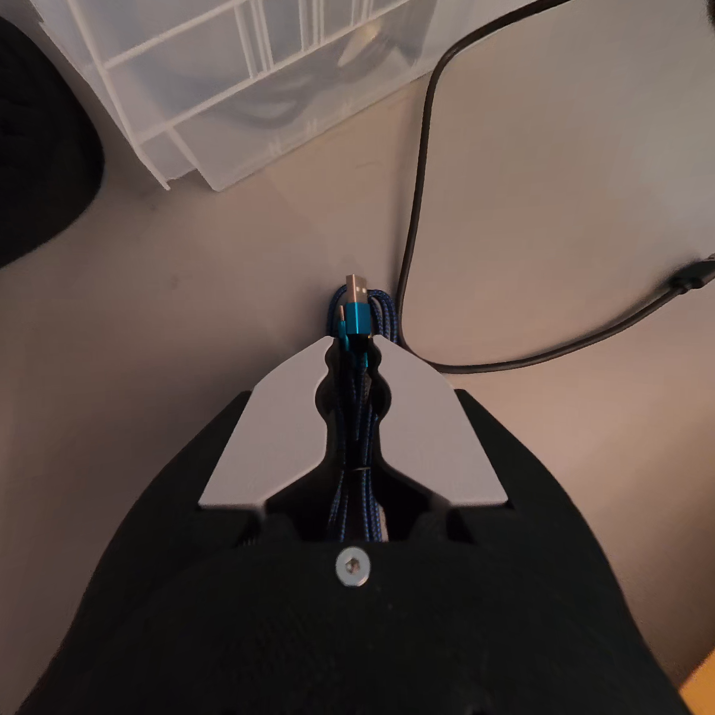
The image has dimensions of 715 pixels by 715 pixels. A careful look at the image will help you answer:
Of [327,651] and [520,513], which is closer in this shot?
[327,651]

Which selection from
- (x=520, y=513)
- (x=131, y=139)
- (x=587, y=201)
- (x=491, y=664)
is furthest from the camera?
(x=587, y=201)

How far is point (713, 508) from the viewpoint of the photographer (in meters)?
0.17

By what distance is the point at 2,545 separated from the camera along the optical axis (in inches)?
5.59

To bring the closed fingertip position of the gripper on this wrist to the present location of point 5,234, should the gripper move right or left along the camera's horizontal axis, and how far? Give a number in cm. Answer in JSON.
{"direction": "left", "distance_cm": 16.7}

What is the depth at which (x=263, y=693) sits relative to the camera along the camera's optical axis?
38mm

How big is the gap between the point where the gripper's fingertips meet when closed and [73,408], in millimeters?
144

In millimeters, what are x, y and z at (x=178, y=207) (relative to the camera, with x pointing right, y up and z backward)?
(-96, 81, -162)

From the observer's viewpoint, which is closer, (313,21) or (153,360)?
(313,21)

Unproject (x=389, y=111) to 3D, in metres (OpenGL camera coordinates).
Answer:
(0.019, 0.145, -0.176)

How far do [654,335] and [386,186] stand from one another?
0.18 m

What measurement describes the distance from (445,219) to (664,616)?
0.820 ft

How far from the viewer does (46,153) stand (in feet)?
0.47

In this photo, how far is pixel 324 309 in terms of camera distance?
0.16 metres

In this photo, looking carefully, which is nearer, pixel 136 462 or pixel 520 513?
pixel 520 513

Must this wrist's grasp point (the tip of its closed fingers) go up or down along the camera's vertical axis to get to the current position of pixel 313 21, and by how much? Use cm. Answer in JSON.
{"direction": "up", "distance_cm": 11.7}

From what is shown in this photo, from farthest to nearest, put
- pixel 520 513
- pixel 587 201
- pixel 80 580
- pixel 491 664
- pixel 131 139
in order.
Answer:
pixel 587 201 > pixel 80 580 > pixel 131 139 > pixel 520 513 > pixel 491 664

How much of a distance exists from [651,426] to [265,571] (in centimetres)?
22.1

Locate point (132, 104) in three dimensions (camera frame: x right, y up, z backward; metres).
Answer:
(-0.075, 0.084, -0.099)

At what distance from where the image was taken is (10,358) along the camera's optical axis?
0.15 m

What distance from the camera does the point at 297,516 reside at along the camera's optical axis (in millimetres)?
72

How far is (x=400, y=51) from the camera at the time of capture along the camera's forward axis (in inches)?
5.96

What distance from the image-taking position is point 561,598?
0.05 metres

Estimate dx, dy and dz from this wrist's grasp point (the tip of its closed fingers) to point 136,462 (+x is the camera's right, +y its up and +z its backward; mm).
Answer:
(-109, -59, -5)

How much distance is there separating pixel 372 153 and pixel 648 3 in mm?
215

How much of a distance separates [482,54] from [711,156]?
0.16 m

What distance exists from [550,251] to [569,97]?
0.10m
